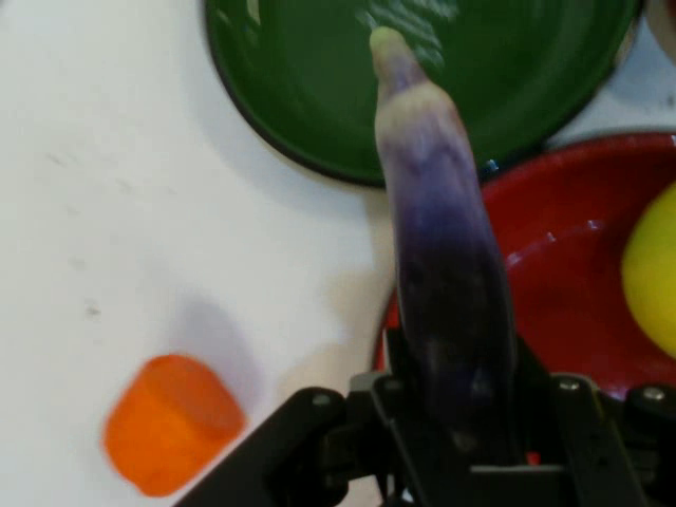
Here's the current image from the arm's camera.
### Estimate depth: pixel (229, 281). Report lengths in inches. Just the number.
14.0

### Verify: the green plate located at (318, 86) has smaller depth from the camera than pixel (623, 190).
No

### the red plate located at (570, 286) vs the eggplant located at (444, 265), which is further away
red plate

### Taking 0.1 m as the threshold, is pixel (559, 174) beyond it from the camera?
Yes

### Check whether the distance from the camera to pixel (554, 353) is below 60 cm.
Yes

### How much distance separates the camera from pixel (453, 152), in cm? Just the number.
15.9

